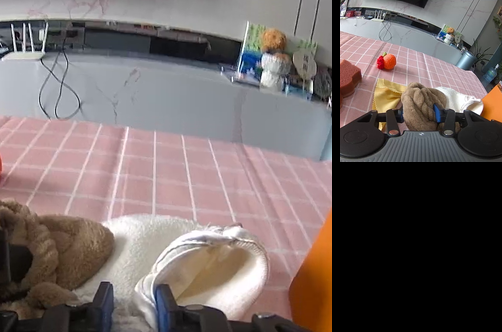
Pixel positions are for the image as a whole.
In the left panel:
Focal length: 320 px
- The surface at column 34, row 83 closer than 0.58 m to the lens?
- No
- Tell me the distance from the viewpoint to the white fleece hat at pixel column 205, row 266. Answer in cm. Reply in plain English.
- Relative to the camera, the white fleece hat at pixel column 205, row 266 sits at a depth of 15.3 cm.
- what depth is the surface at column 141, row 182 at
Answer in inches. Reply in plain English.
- The surface at column 141, row 182 sits 13.1 in from the camera.
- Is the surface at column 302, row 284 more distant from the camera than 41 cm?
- No
